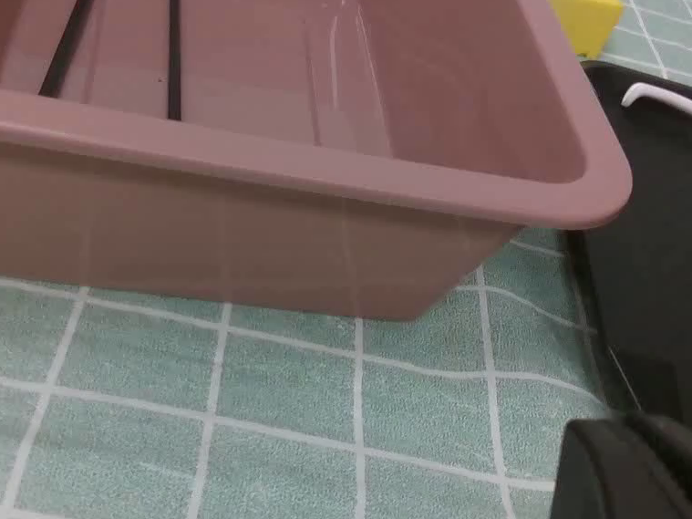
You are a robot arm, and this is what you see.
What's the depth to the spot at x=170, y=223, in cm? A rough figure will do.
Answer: 23 centimeters
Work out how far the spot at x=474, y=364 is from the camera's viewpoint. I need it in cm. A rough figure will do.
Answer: 30 centimeters
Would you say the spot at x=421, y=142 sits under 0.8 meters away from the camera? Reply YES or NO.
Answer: YES
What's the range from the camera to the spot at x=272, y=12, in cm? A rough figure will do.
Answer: 44 centimeters
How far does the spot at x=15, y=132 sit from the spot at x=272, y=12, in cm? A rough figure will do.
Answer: 28 centimeters
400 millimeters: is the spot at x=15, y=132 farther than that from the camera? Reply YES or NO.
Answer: NO
